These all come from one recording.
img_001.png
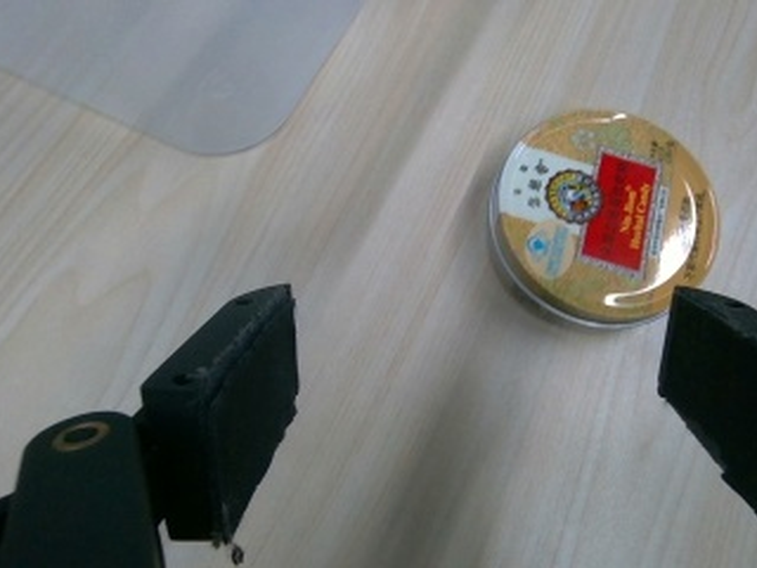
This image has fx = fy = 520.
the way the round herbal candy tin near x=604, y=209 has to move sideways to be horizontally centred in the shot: left.
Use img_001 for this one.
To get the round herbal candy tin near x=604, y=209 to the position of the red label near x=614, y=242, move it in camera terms 2 mm right, 10 mm down and 3 mm back.
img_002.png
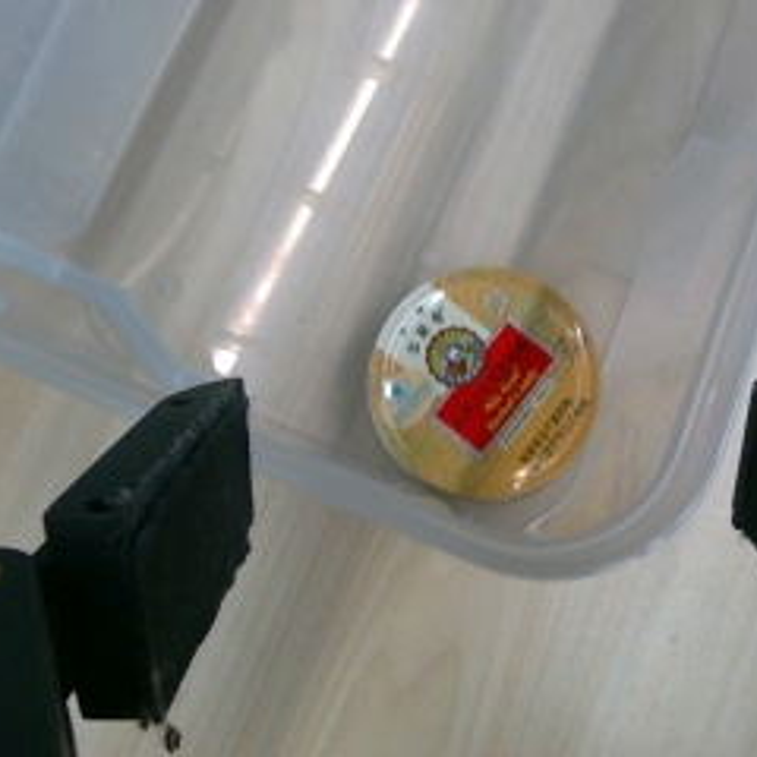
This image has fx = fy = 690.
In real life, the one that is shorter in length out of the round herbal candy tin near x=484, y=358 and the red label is the red label.
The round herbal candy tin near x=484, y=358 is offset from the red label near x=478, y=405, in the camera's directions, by 2 mm right, 14 mm up and 2 mm forward.
